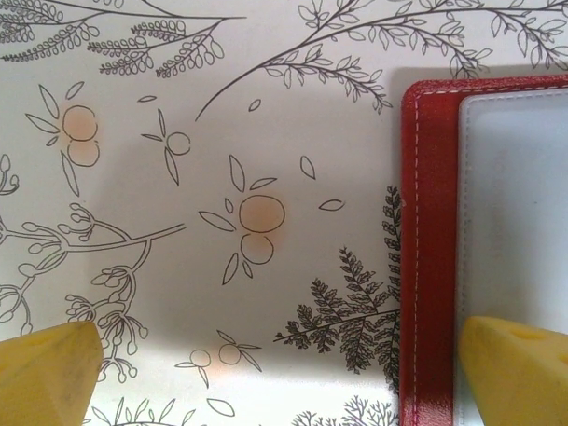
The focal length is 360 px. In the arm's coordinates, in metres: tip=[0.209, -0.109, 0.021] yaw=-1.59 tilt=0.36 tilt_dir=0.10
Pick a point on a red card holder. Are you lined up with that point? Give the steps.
Red card holder: at (432, 102)
Spot straight below the gripper: (281, 317)
Gap right in the image: about 0.040 m
Gap up in the image: about 0.059 m
Image right, in the arm's axes = (cos(yaw), sin(yaw)) = (cos(-1.59), sin(-1.59)) = (-0.019, -1.000)
Image up, in the arm's axes = (-sin(yaw), cos(yaw)) = (1.000, -0.019)
Move = gap right * image right + gap up * image up = 0.040 * (-0.019, -1.000) + 0.059 * (1.000, -0.019) = (0.058, -0.041) m
New position = tip + move = (0.209, -0.109) + (0.058, -0.041) = (0.267, -0.150) m
Distance to move = sqrt(0.058^2 + (-0.041)^2) = 0.071 m
Lined up (within 0.02 m)? 0.071 >= 0.02, so no
